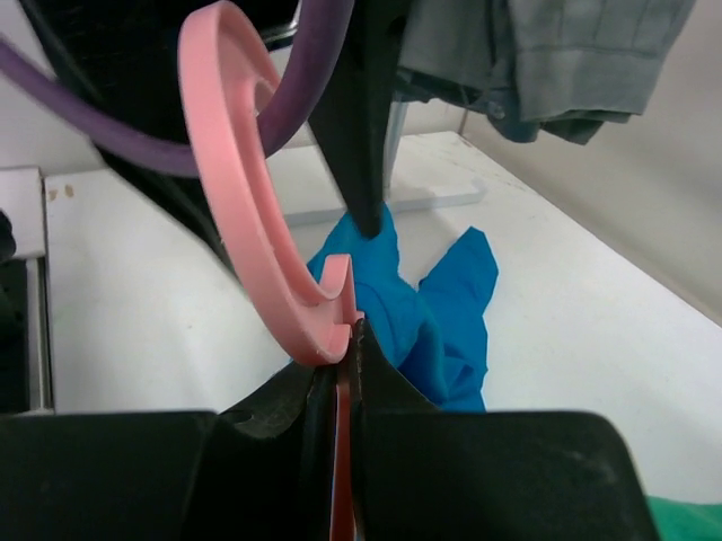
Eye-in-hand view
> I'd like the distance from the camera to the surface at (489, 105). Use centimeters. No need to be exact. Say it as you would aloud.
thirty-one centimetres
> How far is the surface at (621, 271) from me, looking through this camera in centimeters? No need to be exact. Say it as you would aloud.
sixty-one centimetres
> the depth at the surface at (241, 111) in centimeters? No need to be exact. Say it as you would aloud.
eight centimetres
